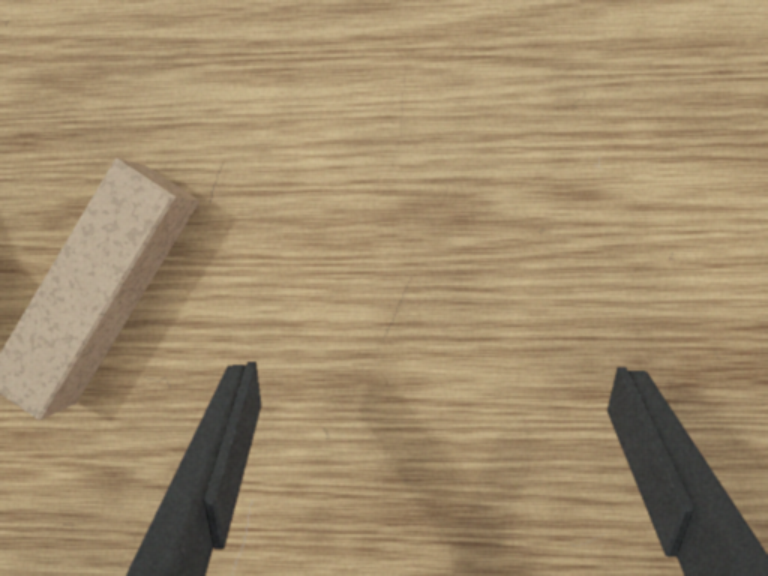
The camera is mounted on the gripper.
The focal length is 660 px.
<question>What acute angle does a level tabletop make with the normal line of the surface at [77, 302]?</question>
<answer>90°.</answer>
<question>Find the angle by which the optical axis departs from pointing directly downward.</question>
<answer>6°.</answer>
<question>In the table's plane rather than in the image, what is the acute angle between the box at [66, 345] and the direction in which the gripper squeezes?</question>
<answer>58°.</answer>
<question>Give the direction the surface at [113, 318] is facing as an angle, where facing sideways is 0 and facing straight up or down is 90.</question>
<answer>0°.</answer>
